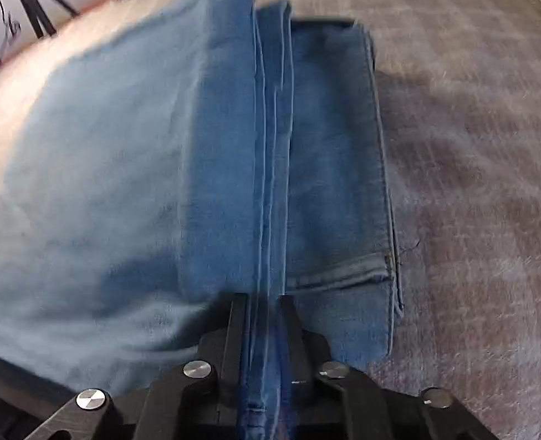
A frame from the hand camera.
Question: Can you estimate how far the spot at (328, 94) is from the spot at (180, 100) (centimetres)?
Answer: 7 centimetres

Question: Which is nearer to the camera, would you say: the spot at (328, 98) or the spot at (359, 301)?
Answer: the spot at (359, 301)

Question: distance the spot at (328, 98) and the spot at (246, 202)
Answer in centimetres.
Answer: 7 centimetres

